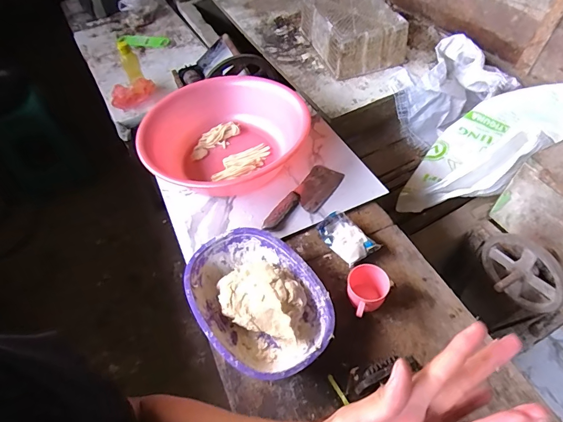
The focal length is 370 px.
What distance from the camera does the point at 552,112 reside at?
1290 mm

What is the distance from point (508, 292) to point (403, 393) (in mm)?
849

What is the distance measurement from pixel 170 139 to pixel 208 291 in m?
0.477

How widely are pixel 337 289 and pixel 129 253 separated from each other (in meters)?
1.311

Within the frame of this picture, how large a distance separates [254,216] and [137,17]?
5.472 feet

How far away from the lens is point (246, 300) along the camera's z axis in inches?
27.11

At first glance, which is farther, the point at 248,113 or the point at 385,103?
the point at 385,103

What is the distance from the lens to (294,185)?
2.994 feet

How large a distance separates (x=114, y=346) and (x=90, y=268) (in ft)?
1.342

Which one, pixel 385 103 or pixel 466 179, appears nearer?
pixel 466 179

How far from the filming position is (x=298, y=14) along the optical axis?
193.7cm

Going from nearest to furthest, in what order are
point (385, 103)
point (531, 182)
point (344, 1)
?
point (531, 182)
point (385, 103)
point (344, 1)

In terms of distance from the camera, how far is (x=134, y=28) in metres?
1.950

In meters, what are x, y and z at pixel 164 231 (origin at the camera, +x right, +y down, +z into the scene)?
(-0.576, 0.102, 1.827)

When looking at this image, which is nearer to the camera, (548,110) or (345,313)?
(345,313)

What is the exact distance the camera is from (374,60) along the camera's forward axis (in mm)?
1566

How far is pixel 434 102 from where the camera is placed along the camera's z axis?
1.502 metres

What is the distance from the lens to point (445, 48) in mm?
1541

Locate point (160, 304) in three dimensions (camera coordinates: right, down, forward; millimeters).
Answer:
(-526, 407, 1623)

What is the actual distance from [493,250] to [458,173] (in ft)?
0.873

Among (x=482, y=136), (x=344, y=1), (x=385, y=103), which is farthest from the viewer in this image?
(x=344, y=1)

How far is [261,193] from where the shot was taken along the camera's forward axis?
90.5 cm

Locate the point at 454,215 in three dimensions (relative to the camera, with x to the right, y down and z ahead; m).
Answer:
(0.506, 0.013, 1.092)
